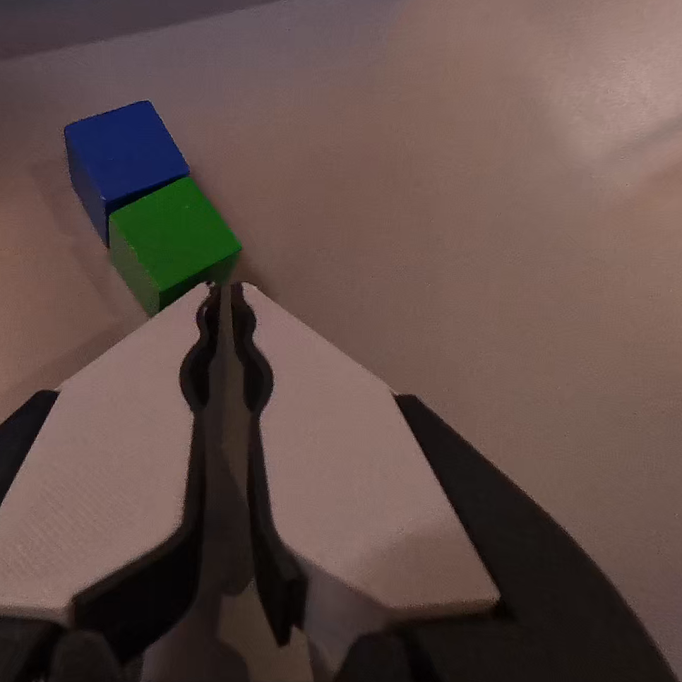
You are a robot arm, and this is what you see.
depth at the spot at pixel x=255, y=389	4.3 inches.
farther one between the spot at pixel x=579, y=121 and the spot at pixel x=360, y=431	The spot at pixel x=579, y=121.
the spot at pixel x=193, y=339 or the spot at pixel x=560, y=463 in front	The spot at pixel x=193, y=339.
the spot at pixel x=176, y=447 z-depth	3.2 inches.
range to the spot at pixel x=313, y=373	4.0 inches.
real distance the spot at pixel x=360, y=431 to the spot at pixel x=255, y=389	1.1 inches.
